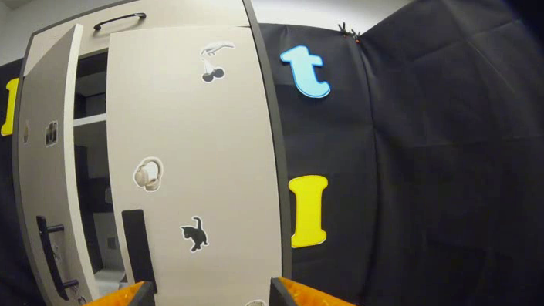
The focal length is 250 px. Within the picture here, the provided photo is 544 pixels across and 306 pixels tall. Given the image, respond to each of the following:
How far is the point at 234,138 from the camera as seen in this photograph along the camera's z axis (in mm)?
390

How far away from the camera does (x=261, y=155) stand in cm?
40.0

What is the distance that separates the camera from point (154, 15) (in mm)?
400

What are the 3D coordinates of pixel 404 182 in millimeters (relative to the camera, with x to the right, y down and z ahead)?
(591, 125, 979)

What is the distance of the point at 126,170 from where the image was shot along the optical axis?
0.330m

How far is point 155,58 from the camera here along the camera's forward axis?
0.364m

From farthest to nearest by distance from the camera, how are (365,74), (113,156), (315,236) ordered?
(365,74)
(315,236)
(113,156)

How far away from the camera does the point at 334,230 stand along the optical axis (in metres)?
1.058

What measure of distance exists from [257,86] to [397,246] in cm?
102.4

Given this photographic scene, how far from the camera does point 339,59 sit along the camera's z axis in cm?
114.5

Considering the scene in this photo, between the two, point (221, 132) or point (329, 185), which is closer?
point (221, 132)

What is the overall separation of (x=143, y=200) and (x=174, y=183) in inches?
2.27

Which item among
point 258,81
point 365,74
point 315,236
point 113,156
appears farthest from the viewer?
point 365,74

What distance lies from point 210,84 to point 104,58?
0.838ft

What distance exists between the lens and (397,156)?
40.37 inches

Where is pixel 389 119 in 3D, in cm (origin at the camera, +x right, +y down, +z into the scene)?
(55.0, -18.1, 105.8)

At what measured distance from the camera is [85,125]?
15.20 inches

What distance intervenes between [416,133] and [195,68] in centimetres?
89.9

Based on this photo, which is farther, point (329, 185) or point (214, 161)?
point (329, 185)

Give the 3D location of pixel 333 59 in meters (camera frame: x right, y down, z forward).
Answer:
(0.328, -0.514, 1.135)

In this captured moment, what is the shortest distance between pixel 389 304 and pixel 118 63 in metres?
1.448

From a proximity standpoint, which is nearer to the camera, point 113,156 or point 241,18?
point 113,156

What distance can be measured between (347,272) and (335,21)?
1.501 meters
